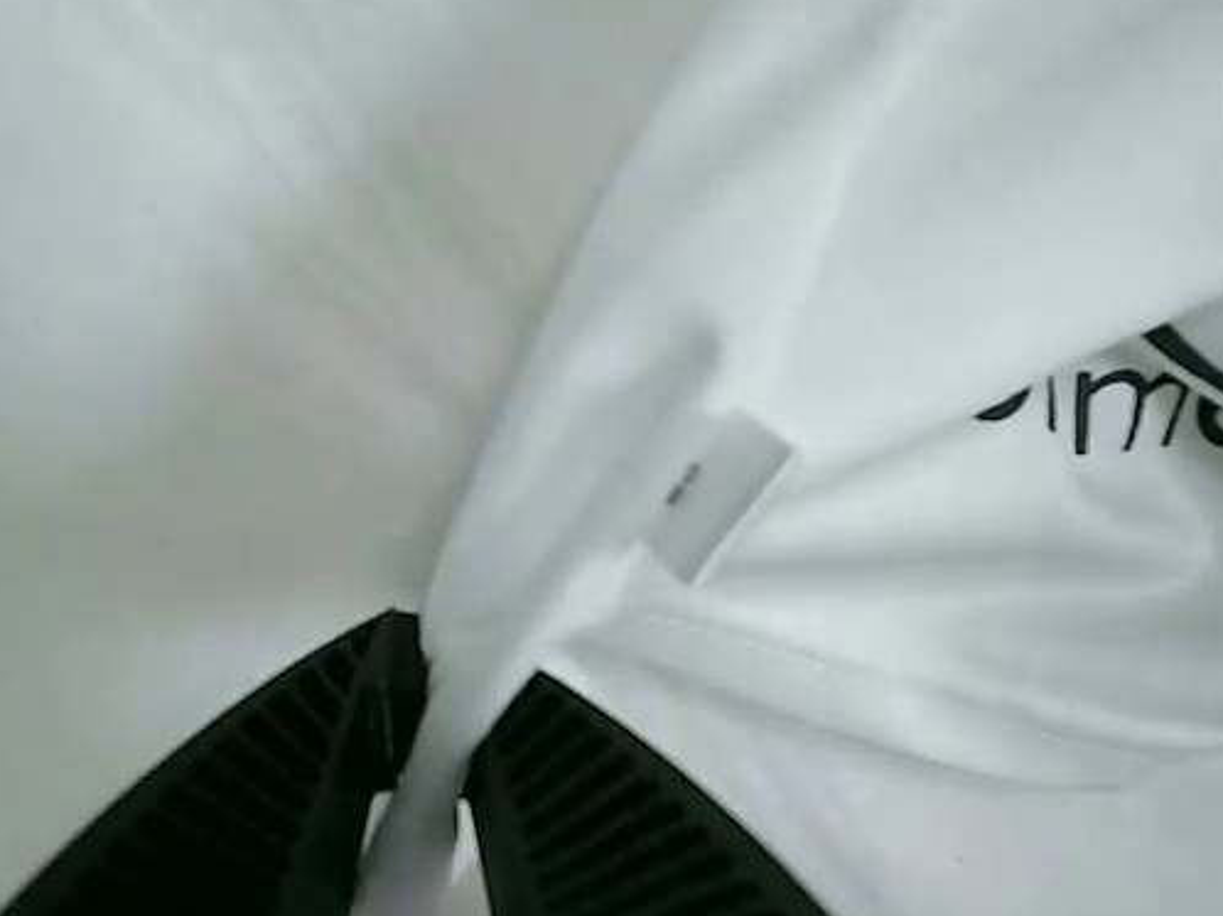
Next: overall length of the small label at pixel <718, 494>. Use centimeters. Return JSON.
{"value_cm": 2.3}
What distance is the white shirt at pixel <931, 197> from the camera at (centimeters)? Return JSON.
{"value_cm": 15.3}
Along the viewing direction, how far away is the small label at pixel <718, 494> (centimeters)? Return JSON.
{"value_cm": 15.3}
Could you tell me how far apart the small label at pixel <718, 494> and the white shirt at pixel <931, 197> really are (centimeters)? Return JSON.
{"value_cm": 5.0}
